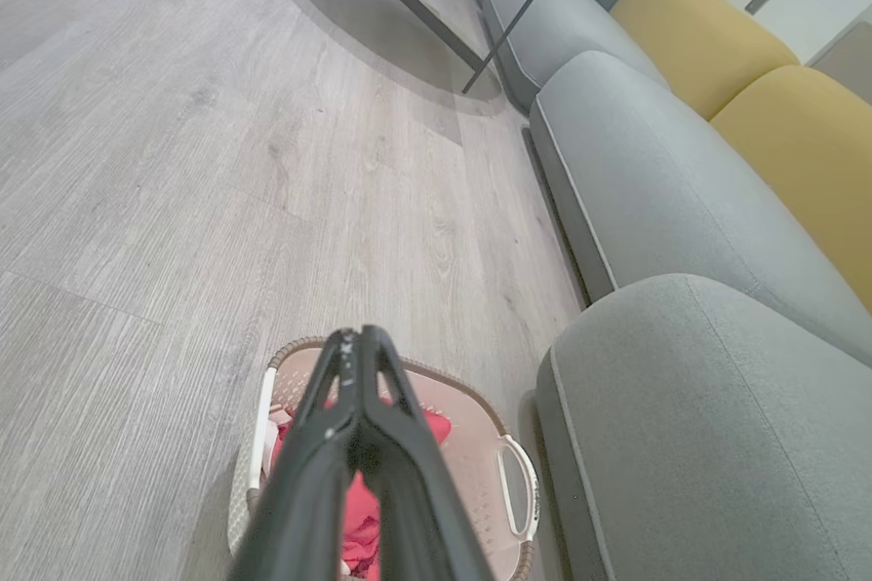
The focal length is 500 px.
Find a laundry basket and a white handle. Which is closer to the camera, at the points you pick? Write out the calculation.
Laundry basket: pixel (476, 446), depth ≈ 58.8 cm
White handle: pixel (525, 533), depth ≈ 49.7 cm
Compare the depths: 49.7 < 58.8
Closer: white handle
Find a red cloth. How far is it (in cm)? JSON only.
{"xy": [361, 543], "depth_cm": 50.4}
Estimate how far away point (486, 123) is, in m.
1.667
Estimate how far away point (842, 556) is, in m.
0.426
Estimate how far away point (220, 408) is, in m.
0.588
